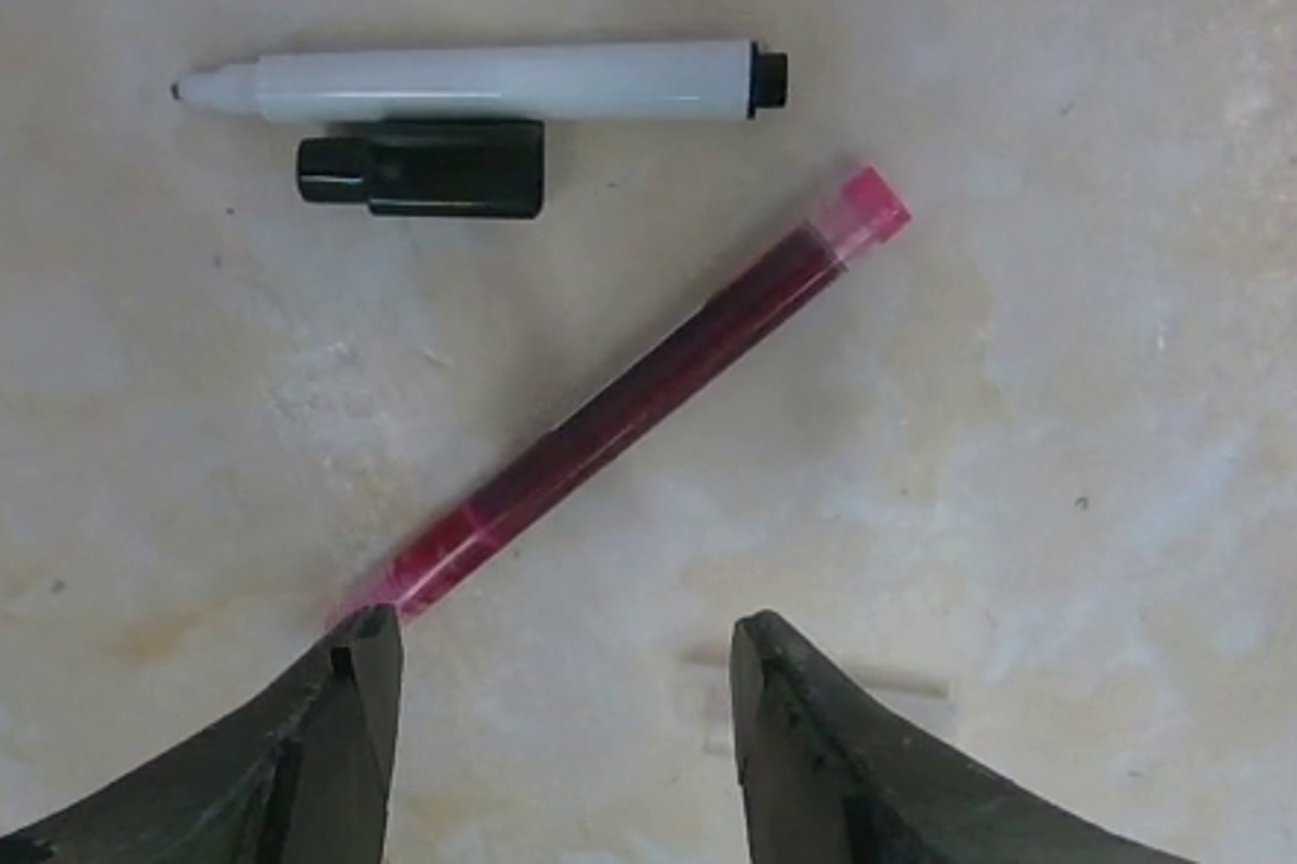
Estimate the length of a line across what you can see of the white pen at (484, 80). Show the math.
Physical size ≈ 8.4 cm
Endpoints: (177, 83), (785, 78)
Apparent size = √((785 - 177)² + (83 - 78)²) = 608 px
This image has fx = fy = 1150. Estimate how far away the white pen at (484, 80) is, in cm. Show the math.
Distance = focal length · physical size / apparent size = 1150 · 8.4 / 608 = 15.9 cm
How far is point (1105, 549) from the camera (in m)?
0.17
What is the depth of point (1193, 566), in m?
0.17
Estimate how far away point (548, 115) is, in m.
0.15
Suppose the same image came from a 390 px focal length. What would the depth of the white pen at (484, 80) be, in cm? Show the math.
Distance = focal length · physical size / apparent size = 390 · 8.4 / 608 = 5.4 cm
